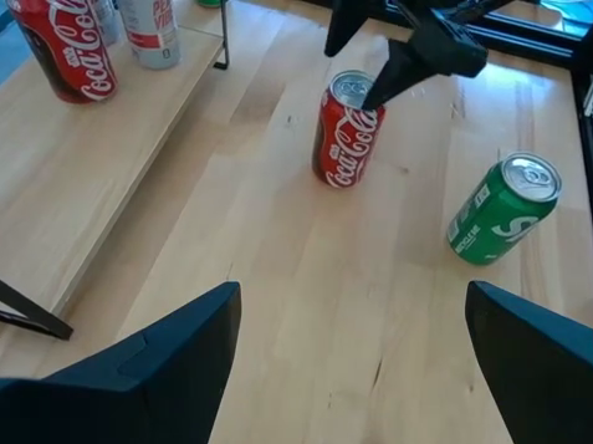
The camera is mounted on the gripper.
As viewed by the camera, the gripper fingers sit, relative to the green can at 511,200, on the left.
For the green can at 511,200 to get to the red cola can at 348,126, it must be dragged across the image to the left.
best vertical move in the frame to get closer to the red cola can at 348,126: up
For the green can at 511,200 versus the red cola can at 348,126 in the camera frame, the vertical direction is down.
